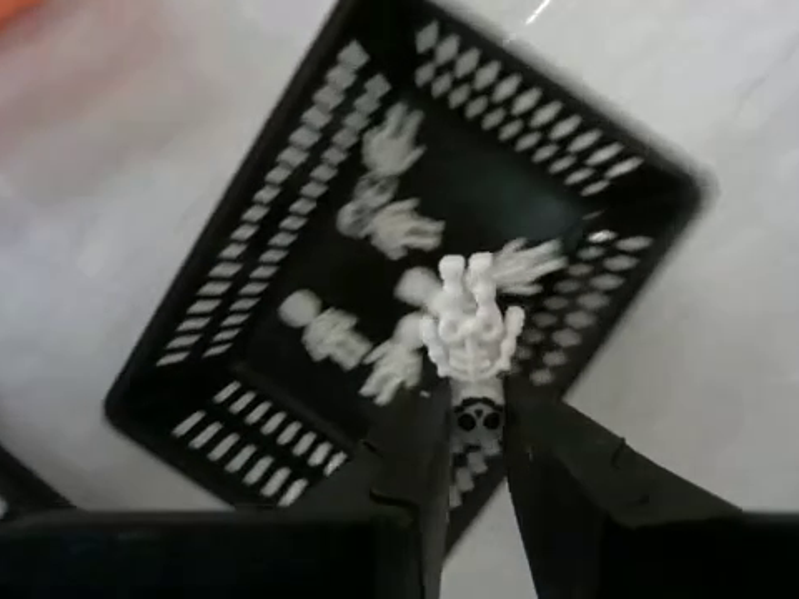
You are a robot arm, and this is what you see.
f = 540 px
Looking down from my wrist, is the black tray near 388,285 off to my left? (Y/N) Y
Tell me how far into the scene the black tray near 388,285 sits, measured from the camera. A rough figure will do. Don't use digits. twenty centimetres
